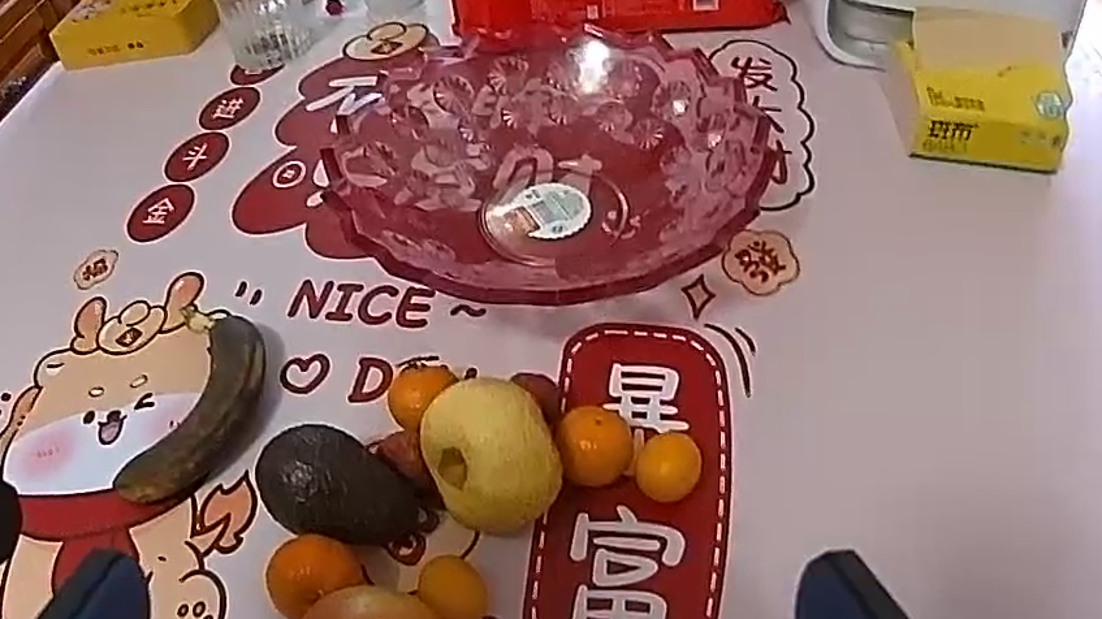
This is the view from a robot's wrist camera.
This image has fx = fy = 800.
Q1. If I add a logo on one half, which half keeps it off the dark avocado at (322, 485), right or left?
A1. right

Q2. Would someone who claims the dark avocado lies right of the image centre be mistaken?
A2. yes

